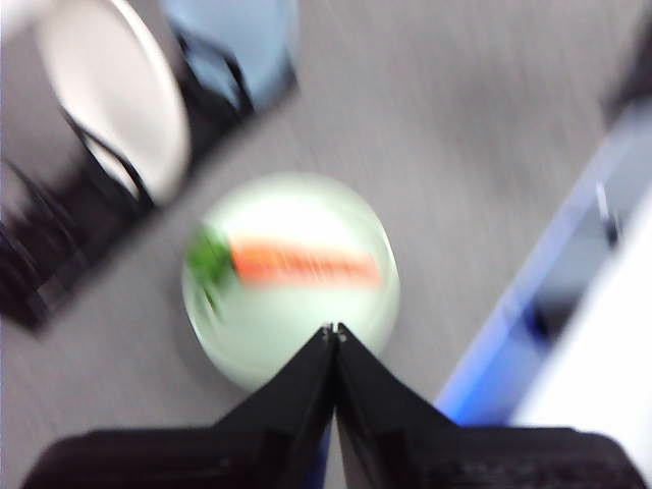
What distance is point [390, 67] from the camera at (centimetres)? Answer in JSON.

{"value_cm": 59.9}

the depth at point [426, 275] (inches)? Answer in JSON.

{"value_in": 18.0}

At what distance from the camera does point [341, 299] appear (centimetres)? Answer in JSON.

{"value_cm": 44.6}

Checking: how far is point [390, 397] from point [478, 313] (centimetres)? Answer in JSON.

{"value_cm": 36.8}

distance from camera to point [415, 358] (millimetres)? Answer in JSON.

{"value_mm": 418}

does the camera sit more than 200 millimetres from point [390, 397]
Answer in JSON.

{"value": false}

